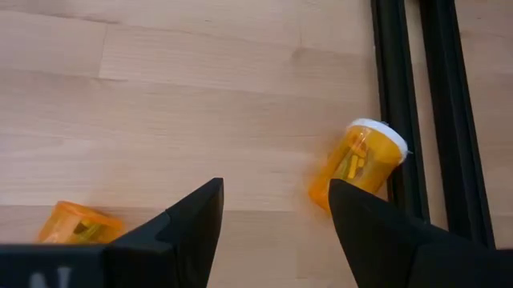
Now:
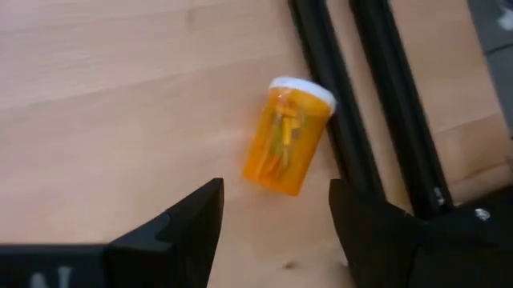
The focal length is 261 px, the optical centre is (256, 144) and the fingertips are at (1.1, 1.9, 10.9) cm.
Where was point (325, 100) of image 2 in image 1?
[398, 145]
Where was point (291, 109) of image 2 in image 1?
[361, 149]
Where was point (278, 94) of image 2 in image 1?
[358, 130]
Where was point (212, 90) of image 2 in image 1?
[297, 116]
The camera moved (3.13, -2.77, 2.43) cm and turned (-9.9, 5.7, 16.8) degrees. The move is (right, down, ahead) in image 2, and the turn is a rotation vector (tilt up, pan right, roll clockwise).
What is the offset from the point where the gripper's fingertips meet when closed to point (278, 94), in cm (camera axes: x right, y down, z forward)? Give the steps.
Same point in image 1: (358, 130)
Lens distortion: small
Corrected for the turn = (358, 130) rotated by (9.9, -5.7, -16.8) degrees = (317, 60)
Disparity in x = 317 − 278 = 39 px
Pixels from centre = 317 − 256 = 61 px
Depth = (focal length × move right − pixels from centre × move ahead) ÷ disparity = (261 × 3.13 − 61 × 2.43) ÷ 39 = (816.93 − 148.23) ÷ 39 = 668.7 ÷ 39 = 17.1 cm
Right of the camera = (x − centre x) × depth ÷ focal length = (278 − 256) × 17.1 ÷ 261 = 1.4 cm
Down from the camera = (y − centre y) × depth ÷ focal length = (94 − 144) × 17.1 ÷ 261 = -3.3 cm
From the fingertips = (right, down, depth) − fingertips = (1.4, -3.3, 17.1) − (1.1, 1.9, 10.9) = (0.3, -5.2, 6.2) cm
Would closing now pinch that exact spot? no
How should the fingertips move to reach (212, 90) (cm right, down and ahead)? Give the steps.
Same point in image 1: (297, 116)
Lens distortion: small
Corrected for the turn = (297, 116) rotated by (9.9, -5.7, -16.8) degrees = (255, 63)
Disparity in x = 255 − 212 = 43 px
Pixels from centre = 255 − 256 = -1 px
Depth = (focal length × move right − pixels from centre × move ahead) ÷ disparity = (261 × 3.13 − (-1) × 2.43) ÷ 43 = (816.93 − (-2.43)) ÷ 43 = 819.36 ÷ 43 = 19.1 cm
Right of the camera = (x − centre x) × depth ÷ focal length = (212 − 256) × 19.1 ÷ 261 = -3.2 cm
Down from the camera = (y − centre y) × depth ÷ focal length = (90 − 144) × 19.1 ÷ 261 = -4.0 cm
From the fingertips = (right, down, depth) − fingertips = (-3.2, -4.0, 19.1) − (1.1, 1.9, 10.9) = (-4.3, -5.9, 8.2) cm
Would closing now pinch that exact spot? no
